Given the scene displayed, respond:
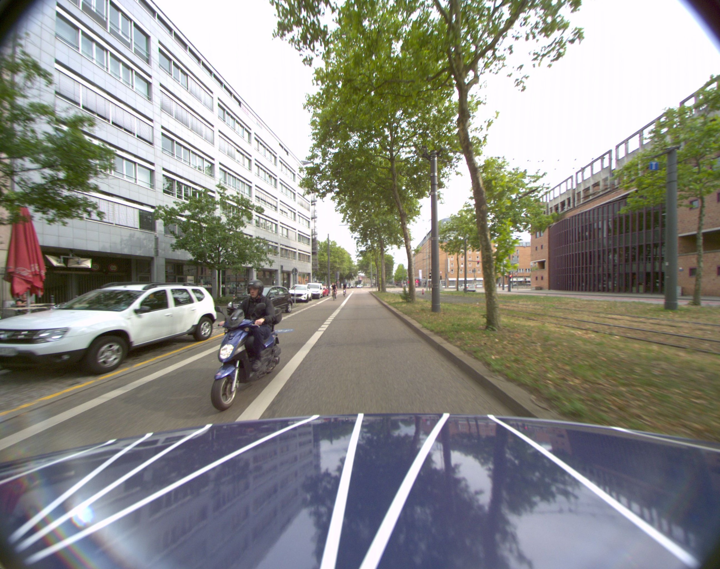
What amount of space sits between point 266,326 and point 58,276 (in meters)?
21.6

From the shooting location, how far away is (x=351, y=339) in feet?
25.4

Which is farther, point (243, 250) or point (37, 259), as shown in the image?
point (243, 250)

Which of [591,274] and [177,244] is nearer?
[177,244]

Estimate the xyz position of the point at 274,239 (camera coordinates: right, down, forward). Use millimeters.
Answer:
(-12208, -6700, 35620)

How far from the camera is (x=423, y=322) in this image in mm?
9090

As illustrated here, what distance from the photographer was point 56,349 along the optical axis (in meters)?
4.01

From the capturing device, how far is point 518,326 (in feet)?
26.7

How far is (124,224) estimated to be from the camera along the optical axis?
681 inches

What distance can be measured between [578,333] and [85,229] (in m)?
24.7

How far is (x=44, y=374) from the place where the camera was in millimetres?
4059

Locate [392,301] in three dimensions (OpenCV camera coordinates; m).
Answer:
(2.42, 1.08, 19.76)

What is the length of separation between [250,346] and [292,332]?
17.4 ft

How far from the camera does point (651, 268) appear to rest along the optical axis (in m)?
28.8

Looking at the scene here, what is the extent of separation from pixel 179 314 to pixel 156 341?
2.94 ft

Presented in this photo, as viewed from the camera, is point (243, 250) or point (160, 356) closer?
point (160, 356)

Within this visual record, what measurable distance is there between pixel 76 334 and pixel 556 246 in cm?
5556

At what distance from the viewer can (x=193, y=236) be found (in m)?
18.2

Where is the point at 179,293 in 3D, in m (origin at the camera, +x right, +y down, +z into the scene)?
(-4.81, 0.15, 6.70)

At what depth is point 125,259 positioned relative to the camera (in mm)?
19653

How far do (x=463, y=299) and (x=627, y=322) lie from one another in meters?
13.8

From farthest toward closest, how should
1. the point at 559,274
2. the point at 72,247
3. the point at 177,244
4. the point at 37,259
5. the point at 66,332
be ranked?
1. the point at 559,274
2. the point at 177,244
3. the point at 72,247
4. the point at 37,259
5. the point at 66,332

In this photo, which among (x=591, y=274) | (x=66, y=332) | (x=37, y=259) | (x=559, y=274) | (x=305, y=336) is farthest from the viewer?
(x=559, y=274)
